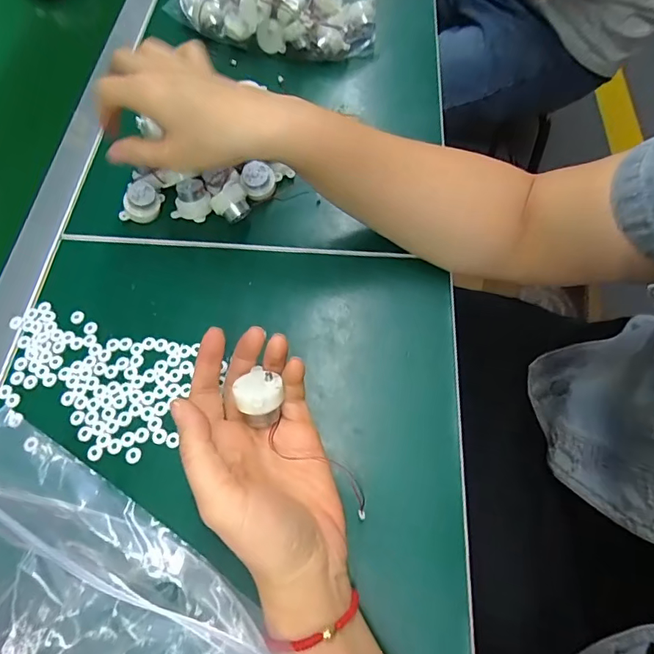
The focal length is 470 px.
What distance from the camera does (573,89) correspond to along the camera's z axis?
0.836 meters

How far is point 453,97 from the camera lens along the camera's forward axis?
75.6 cm

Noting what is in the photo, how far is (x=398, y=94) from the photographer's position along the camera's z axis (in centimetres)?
50.3

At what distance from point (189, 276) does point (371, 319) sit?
0.529 feet

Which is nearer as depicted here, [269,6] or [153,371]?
[153,371]

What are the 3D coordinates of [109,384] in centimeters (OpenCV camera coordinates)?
(-16.9, 4.4, 35.1)

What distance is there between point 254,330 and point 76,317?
0.567ft

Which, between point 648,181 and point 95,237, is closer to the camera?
point 648,181

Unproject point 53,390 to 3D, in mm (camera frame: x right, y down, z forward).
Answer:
(-212, 48, 348)

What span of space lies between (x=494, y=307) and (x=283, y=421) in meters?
0.313

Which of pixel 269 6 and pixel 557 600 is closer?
pixel 557 600

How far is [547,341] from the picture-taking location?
0.517m

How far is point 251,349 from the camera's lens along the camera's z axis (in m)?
0.312

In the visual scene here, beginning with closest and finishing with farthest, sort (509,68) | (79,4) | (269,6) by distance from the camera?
1. (269,6)
2. (79,4)
3. (509,68)

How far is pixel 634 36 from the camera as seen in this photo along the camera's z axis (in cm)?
75.1

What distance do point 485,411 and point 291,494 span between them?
0.907ft

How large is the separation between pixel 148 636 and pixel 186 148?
0.871 ft

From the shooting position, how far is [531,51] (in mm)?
754

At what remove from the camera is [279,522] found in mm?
247

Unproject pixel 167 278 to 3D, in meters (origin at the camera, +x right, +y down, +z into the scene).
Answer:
(-0.140, -0.043, 0.394)

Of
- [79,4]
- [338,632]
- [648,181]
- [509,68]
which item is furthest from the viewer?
[509,68]

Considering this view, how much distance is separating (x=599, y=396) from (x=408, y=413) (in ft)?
0.538

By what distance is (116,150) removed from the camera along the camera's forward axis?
32.8cm
